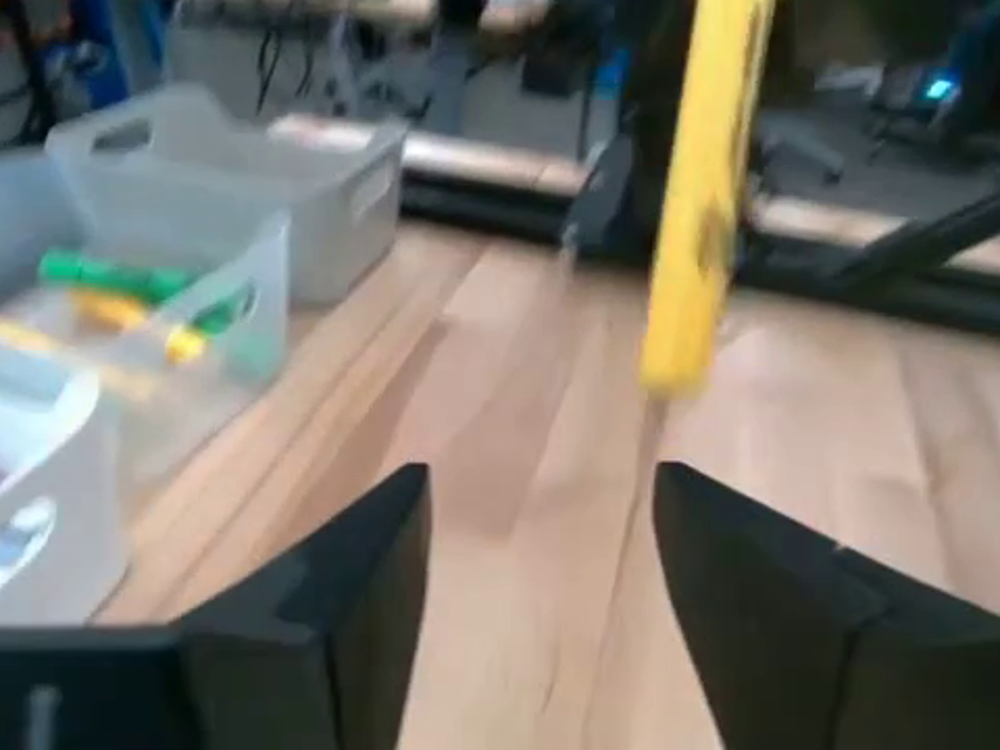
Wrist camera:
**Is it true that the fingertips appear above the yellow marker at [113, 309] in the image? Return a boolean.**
false

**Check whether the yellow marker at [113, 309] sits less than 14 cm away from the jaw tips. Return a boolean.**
false

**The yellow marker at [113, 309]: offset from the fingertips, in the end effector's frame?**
left 22.4 cm, down 3.7 cm, forward 27.5 cm

